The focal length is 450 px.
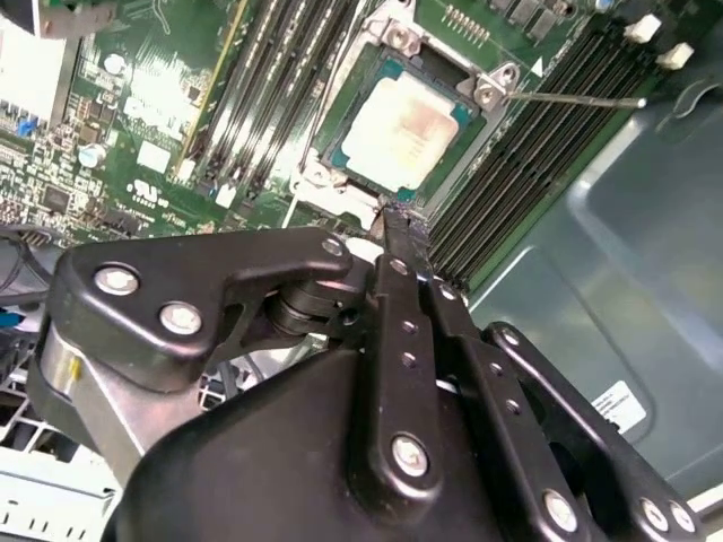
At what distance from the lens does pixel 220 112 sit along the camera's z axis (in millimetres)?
197

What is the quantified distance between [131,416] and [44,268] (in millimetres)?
236

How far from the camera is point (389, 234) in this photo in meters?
0.146

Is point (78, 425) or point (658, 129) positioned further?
point (658, 129)

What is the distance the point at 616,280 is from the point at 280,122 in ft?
0.521

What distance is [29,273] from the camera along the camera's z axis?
24.1cm

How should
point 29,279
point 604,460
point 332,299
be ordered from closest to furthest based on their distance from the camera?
point 604,460 < point 332,299 < point 29,279

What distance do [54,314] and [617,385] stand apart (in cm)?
17.3

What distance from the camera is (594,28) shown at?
0.598 ft

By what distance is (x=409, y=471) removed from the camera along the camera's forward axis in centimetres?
6.0

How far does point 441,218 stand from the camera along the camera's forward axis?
0.235 meters

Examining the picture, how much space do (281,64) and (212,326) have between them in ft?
0.496

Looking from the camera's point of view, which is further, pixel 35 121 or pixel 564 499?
pixel 35 121

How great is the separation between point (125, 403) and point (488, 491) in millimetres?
58

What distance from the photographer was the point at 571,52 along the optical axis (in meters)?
0.192

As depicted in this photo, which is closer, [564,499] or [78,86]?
[564,499]

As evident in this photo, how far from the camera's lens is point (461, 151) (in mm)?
215

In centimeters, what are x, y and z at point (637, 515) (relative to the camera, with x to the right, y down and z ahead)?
(4.8, 4.3, 7.6)

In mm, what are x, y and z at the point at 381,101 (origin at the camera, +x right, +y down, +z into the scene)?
(9, -72, 193)

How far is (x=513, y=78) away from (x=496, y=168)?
4.2cm

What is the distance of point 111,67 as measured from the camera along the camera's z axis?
0.188m

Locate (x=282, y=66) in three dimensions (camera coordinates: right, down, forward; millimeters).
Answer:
(-32, -86, 189)

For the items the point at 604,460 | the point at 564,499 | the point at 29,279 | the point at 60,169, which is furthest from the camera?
the point at 29,279
